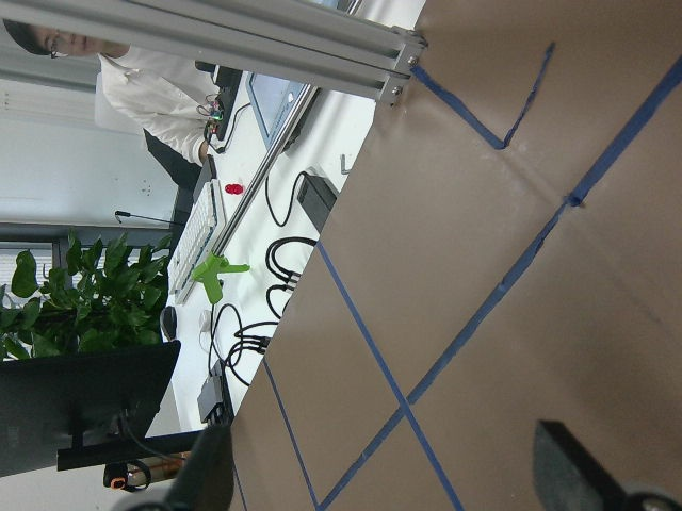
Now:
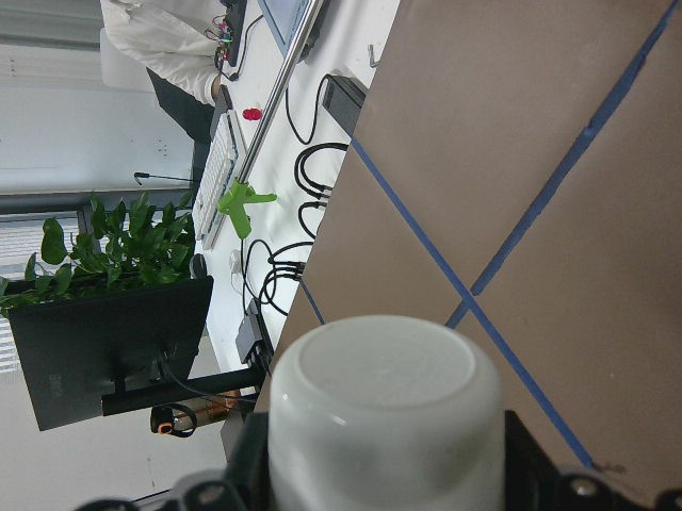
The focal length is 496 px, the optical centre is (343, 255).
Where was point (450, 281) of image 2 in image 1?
[390, 387]
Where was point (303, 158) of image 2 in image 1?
[274, 247]
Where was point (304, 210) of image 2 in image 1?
[272, 291]
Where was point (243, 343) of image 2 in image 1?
[205, 402]
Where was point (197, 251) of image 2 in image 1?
[169, 303]
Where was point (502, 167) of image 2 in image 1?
[436, 299]
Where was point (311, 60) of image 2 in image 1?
[291, 153]
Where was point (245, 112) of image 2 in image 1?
[228, 186]
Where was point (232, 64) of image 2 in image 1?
[220, 138]
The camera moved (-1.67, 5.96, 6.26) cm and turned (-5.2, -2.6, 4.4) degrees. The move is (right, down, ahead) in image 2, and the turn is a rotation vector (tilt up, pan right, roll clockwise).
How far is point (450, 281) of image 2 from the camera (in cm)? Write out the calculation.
Same point in image 1: (390, 387)
Lens distortion: small
With the camera's turn undone = (390, 387) rotated by (5.2, 2.6, -4.4) degrees = (420, 336)
Parallax in y = 336 − 281 = 55 px
Pixels from centre = 336 − 255 = 81 px
Depth = (focal length × move down − pixels from centre × move ahead) ÷ parallax = (496 × 5.96 − 81 × 6.26) ÷ 55 = (2956.16 − 507.06) ÷ 55 = 2449.1 ÷ 55 = 44.5 cm
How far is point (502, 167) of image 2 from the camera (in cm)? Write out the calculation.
Same point in image 1: (436, 299)
Lens distortion: small
With the camera's turn undone = (436, 299) rotated by (5.2, 2.6, -4.4) degrees = (461, 246)
Parallax in y = 246 − 167 = 79 px
Pixels from centre = 246 − 255 = -9 px
Depth = (focal length × move down − pixels from centre × move ahead) ÷ parallax = (496 × 5.96 − (-9) × 6.26) ÷ 79 = (2956.16 − (-56.34)) ÷ 79 = 3012.5 ÷ 79 = 38.1 cm
